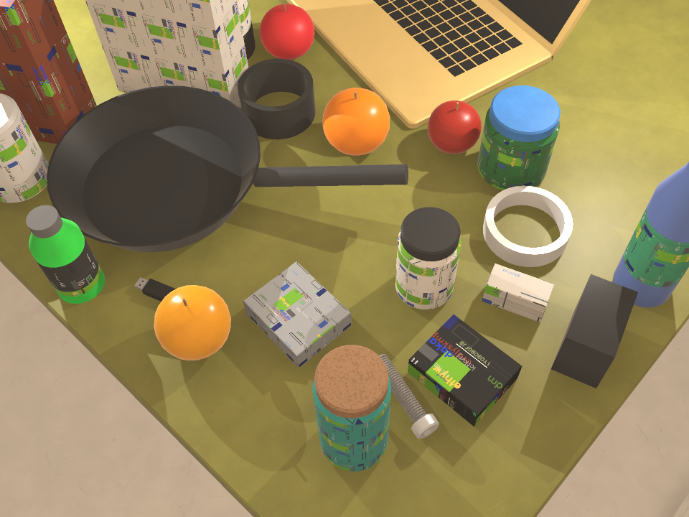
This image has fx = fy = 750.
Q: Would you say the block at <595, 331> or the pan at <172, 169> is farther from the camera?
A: The pan
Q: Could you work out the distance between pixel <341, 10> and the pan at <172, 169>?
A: 0.342m
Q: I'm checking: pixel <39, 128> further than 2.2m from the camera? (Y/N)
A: N
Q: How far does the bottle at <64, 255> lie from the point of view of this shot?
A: 0.729m
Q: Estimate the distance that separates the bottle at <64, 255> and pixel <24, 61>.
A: 0.239m
